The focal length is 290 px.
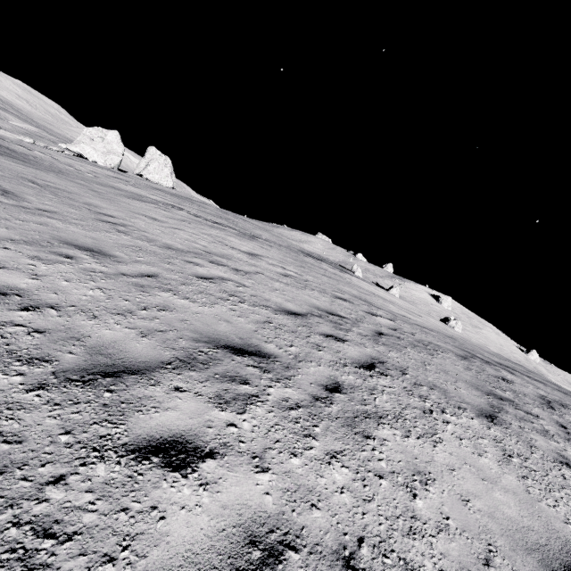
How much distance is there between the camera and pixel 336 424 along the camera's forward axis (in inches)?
132

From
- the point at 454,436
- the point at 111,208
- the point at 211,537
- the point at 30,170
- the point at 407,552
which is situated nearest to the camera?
the point at 211,537

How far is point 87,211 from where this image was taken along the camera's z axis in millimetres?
8883

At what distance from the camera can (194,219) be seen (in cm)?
1510

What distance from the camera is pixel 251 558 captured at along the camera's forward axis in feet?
6.05

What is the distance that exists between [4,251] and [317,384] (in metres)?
5.30

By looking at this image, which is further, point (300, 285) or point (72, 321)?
point (300, 285)

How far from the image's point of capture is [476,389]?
620 centimetres

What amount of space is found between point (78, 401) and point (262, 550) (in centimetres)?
190

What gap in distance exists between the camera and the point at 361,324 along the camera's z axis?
26.5 ft

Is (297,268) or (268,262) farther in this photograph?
(297,268)

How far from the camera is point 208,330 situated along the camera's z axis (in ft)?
14.6

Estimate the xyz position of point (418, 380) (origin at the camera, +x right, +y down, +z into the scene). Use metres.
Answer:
(2.51, 1.79, 5.38)

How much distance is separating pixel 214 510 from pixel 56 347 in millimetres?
2343

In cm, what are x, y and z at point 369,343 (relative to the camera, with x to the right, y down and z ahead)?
(195, 133, 660)

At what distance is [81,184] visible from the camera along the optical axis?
1294cm

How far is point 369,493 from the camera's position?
2611 millimetres

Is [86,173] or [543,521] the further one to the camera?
[86,173]

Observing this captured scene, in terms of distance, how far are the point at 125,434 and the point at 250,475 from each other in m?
1.08

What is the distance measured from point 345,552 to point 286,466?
73cm

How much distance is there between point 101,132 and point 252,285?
49.8m

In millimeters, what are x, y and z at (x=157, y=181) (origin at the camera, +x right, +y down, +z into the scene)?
(-23921, -19420, 53344)

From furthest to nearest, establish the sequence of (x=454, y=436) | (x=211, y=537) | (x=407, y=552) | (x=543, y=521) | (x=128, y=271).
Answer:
(x=128, y=271), (x=454, y=436), (x=543, y=521), (x=407, y=552), (x=211, y=537)
